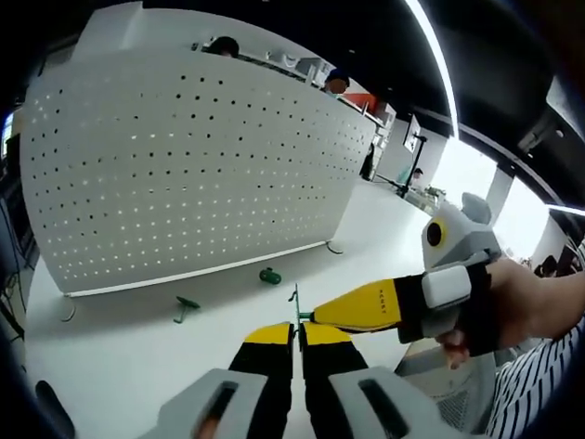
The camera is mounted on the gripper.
**Along the viewing direction, how far away is the white perforated panel located at x=182, y=174? Tell me briefly.**
It's 238 mm away.

**From this vantage point, how far off is the surface at x=357, y=296? Tell me briefly.**
The camera is 100 mm from the surface at x=357, y=296.

**how far is the surface at x=184, y=318 from the white perforated panel located at x=182, y=174 in real life
Tell me briefly.**
I'd say 224 mm.

**Does the surface at x=184, y=318 appear deeper in the image than the surface at x=347, y=261? Answer yes or no.**
no

**Given the surface at x=197, y=245 and the surface at x=383, y=197, return the one closer to the camera. Tell me briefly.**
The surface at x=197, y=245 is closer.

**Where along the depth axis is the surface at x=396, y=123, counting from the camera? Tell me briefly.**
The surface at x=396, y=123 sits about 4613 mm away.

